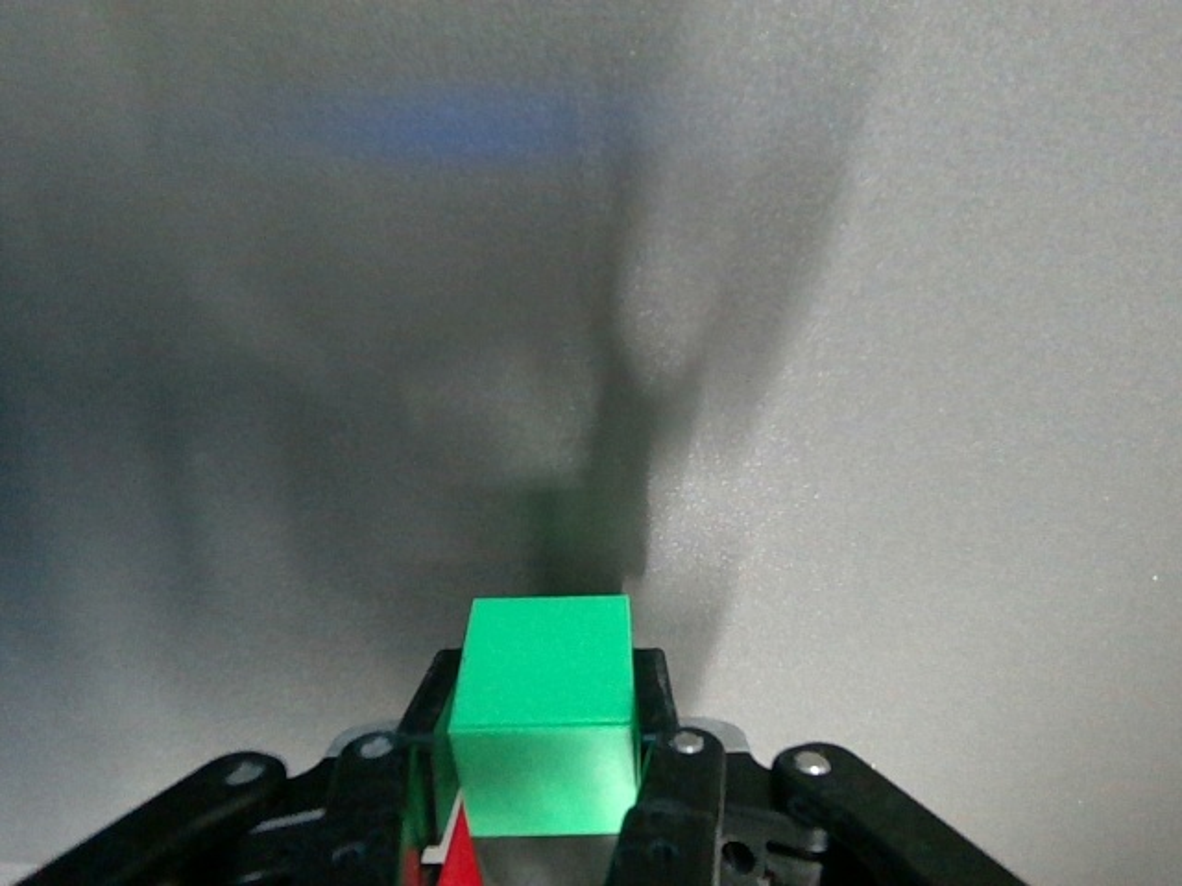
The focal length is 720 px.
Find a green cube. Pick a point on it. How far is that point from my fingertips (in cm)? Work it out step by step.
Where the fingertips would meet: at (551, 721), depth ≈ 16.4 cm
Green cube: at (543, 711), depth ≈ 13.2 cm
Forward = object depth - fingertip depth = 13.2 - 16.4 = -3.2 cm
Right of the fingertips ≈ 0.1 cm
Down from the fingertips ≈ -1.4 cm
Distance = √(forward² + right² + down²) = √((-3.2)² + 0.1² + (-1.4)²) = 3.5 cm
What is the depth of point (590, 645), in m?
0.145
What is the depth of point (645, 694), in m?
0.138
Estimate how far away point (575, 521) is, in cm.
16.4
